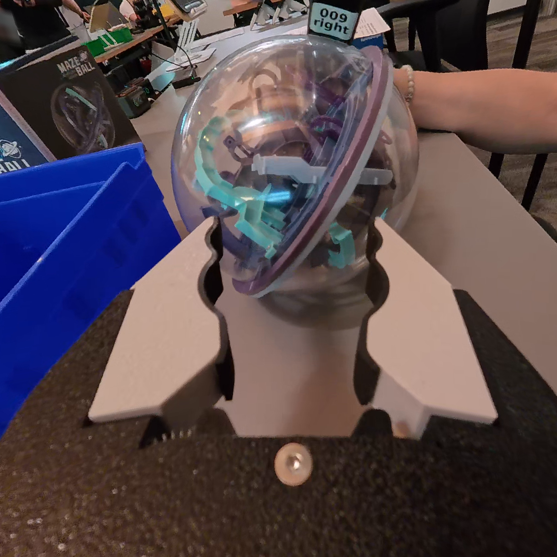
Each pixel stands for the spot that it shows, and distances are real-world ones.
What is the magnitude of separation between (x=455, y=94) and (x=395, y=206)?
0.270 m

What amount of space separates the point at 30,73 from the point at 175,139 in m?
0.358

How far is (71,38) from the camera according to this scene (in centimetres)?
41.1

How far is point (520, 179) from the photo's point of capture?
4.236 ft

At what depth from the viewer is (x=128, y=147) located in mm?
263

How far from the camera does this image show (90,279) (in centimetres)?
20.4

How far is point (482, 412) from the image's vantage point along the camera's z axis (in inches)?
2.44

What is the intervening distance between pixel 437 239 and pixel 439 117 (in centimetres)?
19.1

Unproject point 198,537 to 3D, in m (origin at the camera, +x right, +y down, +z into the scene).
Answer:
(-0.011, 0.035, 0.047)

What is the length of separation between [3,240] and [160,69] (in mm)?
1106

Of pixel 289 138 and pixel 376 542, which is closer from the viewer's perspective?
pixel 376 542

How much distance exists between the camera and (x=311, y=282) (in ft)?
0.539

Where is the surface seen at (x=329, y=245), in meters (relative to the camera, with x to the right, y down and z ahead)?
(0.025, -0.017, 0.146)

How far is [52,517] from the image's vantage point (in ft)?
0.174

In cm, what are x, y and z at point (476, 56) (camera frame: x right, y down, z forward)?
(59.6, -67.4, 83.2)

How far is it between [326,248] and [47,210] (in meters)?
0.307

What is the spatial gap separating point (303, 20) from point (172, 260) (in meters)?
1.556

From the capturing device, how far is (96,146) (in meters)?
0.452

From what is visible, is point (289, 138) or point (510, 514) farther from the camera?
point (289, 138)

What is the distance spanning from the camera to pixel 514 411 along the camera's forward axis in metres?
0.061
